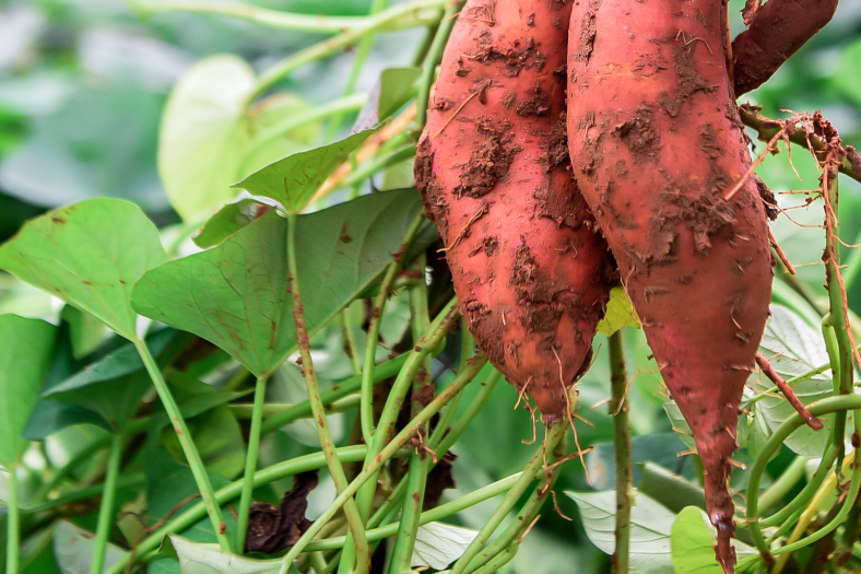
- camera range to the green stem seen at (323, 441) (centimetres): 35.0
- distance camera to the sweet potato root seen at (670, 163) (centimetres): 32.7
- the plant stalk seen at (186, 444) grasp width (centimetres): 0.4
